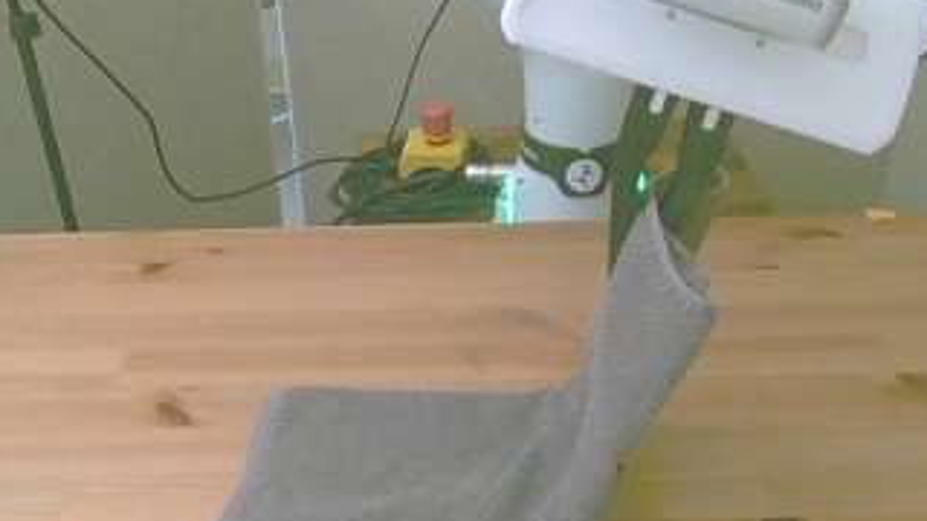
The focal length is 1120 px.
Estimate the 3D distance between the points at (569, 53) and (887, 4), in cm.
14.8
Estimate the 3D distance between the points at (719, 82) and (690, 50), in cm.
2.1
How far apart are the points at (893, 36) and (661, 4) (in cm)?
10.8
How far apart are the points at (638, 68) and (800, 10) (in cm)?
7.9
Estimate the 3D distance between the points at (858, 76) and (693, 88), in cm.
7.6
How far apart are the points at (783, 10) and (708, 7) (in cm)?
3.5
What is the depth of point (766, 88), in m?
0.539
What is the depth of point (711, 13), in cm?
53.5
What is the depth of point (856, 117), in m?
0.538
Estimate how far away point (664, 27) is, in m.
0.537
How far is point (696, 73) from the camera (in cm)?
54.1
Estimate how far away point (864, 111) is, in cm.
53.7
